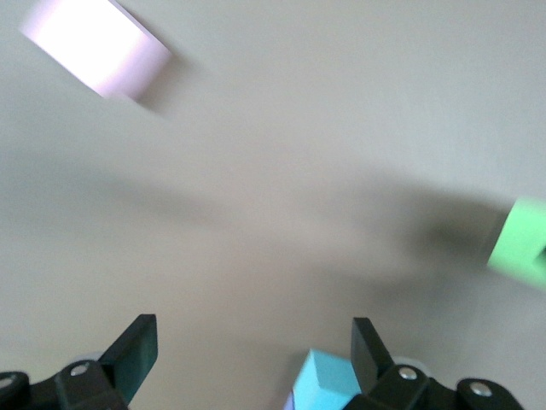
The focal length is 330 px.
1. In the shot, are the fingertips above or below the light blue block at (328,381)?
Above.
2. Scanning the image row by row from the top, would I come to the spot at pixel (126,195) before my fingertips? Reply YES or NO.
YES.
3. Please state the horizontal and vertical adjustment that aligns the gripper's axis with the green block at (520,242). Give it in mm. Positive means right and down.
223, -22
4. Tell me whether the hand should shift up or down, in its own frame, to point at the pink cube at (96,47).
up
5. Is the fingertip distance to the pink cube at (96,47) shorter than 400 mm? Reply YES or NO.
YES.
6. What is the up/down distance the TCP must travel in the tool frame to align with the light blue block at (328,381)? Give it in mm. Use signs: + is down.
135
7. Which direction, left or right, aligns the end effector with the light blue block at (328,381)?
right
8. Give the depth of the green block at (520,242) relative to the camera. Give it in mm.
285
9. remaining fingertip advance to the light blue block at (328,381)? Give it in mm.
171
